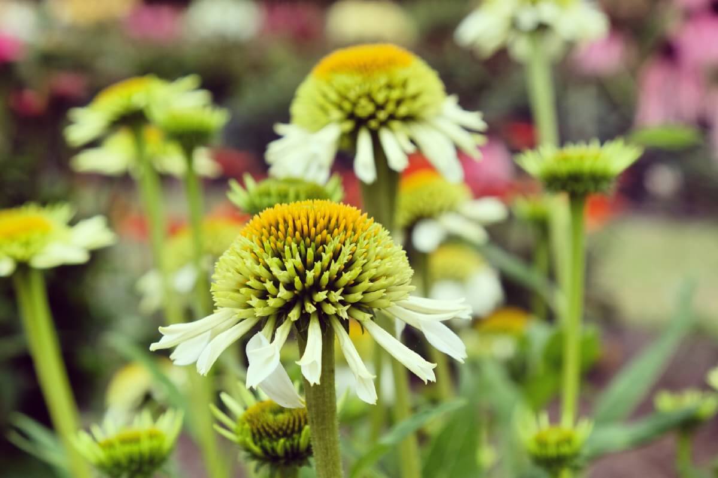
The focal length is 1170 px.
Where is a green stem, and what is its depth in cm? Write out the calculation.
Position in the image: (574, 315)
Edges: (568, 426), (581, 195)
Size in the image = sqrt((581 - 568)^2 + (426 - 195)^2) = 231 px
Actual size ≈ 7.9 cm
Distance from the camera = focal length * actual size / size in the image = 1170 * 7.9 / 231 = 40.0 cm
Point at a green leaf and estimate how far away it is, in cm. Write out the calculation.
Position in the image: (645, 365)
Edges: (602, 423), (693, 285)
Size in the image = sqrt((693 - 602)^2 + (423 - 285)^2) = 165 px
Actual size ≈ 6.6 cm
Distance from the camera = focal length * actual size / size in the image = 1170 * 6.6 / 165 = 46.8 cm
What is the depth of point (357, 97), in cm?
37.5
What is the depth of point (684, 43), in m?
0.56
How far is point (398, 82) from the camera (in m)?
0.38
